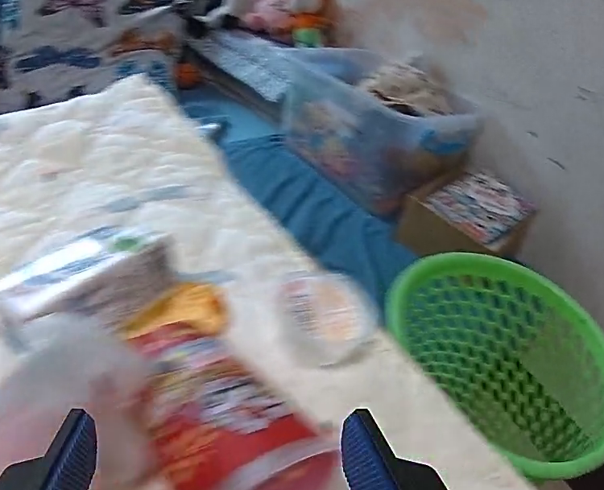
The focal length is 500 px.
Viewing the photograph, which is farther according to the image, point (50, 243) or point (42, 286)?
point (50, 243)

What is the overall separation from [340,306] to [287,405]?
124mm

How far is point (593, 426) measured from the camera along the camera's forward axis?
41.1 cm

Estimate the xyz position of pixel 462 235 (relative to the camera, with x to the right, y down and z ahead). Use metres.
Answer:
(0.304, -0.022, 0.905)

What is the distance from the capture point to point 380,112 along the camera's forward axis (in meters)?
0.96

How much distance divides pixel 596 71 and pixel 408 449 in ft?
2.99

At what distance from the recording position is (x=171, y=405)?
0.662 ft

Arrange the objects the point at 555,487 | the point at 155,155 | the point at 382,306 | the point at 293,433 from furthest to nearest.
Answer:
the point at 555,487
the point at 382,306
the point at 155,155
the point at 293,433

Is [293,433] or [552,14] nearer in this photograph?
[293,433]

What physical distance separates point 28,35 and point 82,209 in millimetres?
1186

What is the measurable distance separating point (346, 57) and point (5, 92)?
97.4 cm

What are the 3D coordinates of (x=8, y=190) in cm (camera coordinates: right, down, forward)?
(-26.5, -5.6, 39.7)

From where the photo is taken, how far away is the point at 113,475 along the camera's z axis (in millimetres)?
198

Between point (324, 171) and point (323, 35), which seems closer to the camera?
point (324, 171)

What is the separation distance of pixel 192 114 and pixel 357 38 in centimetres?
52.2

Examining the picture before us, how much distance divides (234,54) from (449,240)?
0.90m

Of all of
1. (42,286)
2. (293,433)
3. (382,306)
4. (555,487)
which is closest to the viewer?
(293,433)

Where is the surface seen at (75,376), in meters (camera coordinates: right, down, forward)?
(-0.081, 0.047, 0.161)

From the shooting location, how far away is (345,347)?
0.31 m

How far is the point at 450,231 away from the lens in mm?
919

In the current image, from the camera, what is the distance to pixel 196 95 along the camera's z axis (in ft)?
4.82

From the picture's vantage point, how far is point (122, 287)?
0.28 meters

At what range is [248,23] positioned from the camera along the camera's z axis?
1.44m
